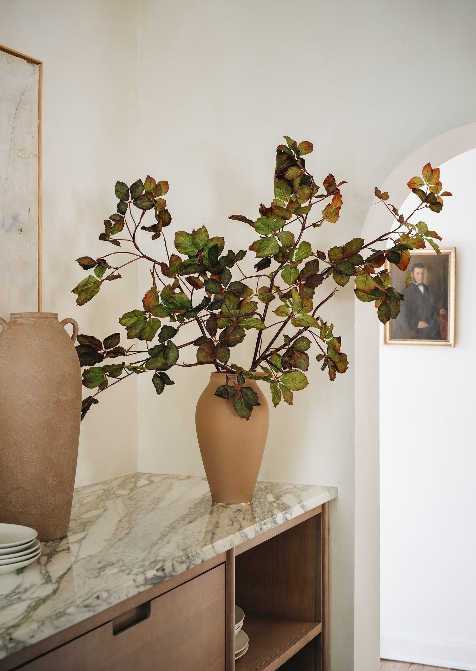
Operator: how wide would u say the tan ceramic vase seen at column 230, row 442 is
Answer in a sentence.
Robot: Edge to edge, the tan ceramic vase seen at column 230, row 442 spans 0.5ft.
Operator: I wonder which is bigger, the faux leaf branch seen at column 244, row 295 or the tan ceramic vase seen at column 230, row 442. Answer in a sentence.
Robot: Of the two objects, the faux leaf branch seen at column 244, row 295 and the tan ceramic vase seen at column 230, row 442, the larger is the faux leaf branch.
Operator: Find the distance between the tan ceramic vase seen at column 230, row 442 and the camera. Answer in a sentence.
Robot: The camera is separated from the tan ceramic vase seen at column 230, row 442 by 7.8ft.
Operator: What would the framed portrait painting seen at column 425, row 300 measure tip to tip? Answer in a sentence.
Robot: A ruler laid along the framed portrait painting seen at column 425, row 300 would read about 1.3ft.
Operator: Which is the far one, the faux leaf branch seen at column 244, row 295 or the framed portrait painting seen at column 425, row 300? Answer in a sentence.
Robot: Between the faux leaf branch seen at column 244, row 295 and the framed portrait painting seen at column 425, row 300, the greater distance from the camera belongs to the framed portrait painting.
